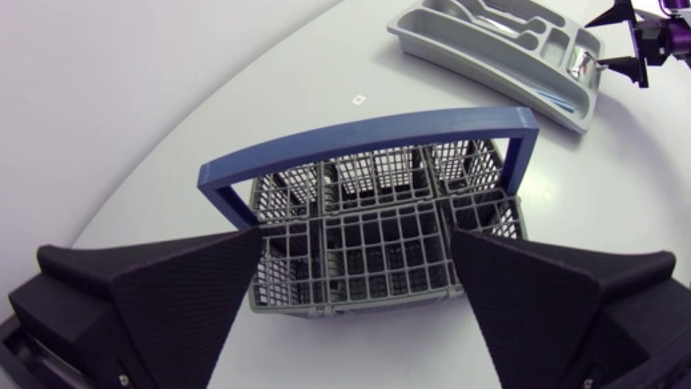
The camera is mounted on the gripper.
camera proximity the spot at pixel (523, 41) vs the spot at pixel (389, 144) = The spot at pixel (389, 144).
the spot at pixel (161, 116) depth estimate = 49.1 centimeters.
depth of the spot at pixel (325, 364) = 29.5 centimeters.
